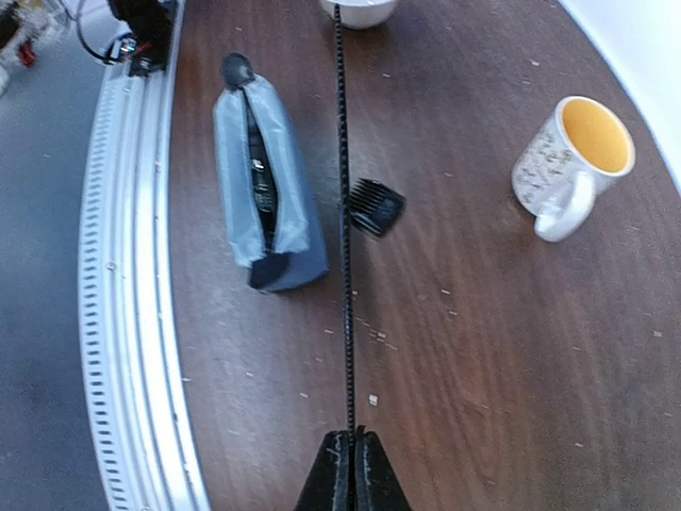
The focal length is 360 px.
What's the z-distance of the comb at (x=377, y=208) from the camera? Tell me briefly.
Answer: About 35.9 cm from the camera.
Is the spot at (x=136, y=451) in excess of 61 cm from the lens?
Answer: Nope.
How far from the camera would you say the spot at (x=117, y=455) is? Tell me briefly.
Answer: 29.1 cm, roughly.
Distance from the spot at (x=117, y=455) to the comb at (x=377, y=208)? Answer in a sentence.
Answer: It comes to 38.6 cm.
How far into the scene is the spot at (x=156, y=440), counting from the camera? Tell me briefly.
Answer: Roughly 30.0 cm from the viewpoint.
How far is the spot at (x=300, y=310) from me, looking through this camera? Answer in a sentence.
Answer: The camera is 34.1 cm from the spot at (x=300, y=310).
